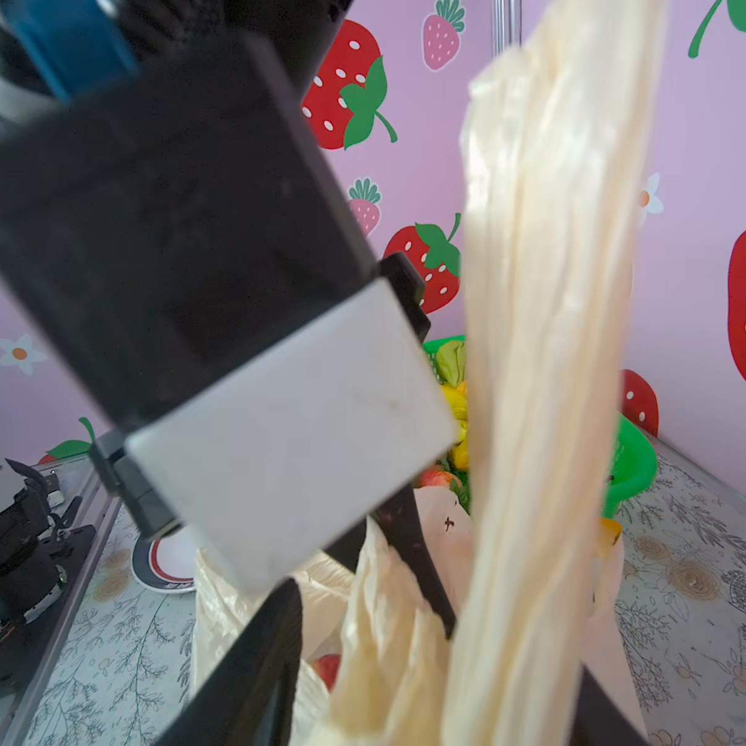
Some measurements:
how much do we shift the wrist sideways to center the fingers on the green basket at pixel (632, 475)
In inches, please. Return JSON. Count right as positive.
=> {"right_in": 8.8}
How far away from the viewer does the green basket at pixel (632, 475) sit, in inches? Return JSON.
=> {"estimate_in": 15.5}
